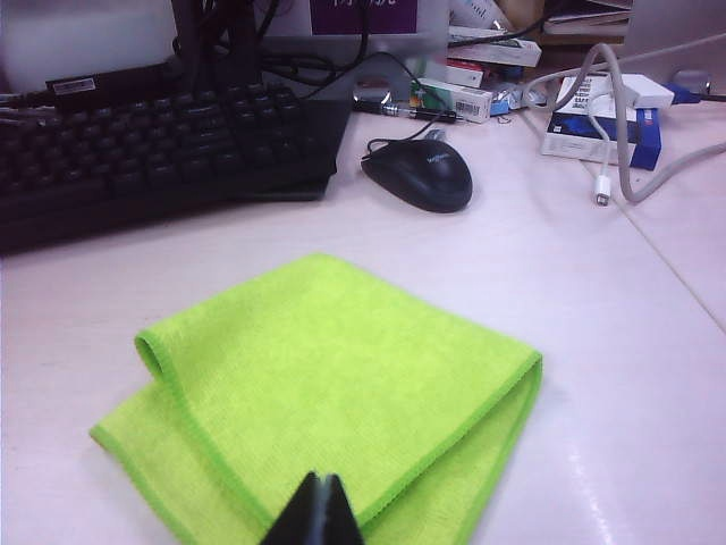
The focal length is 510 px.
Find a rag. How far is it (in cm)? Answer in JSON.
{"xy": [330, 391], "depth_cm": 24.5}
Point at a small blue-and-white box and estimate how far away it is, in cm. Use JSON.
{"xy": [602, 118], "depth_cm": 48.6}
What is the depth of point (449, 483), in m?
0.214
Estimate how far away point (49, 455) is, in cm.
23.8
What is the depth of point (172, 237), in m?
0.381
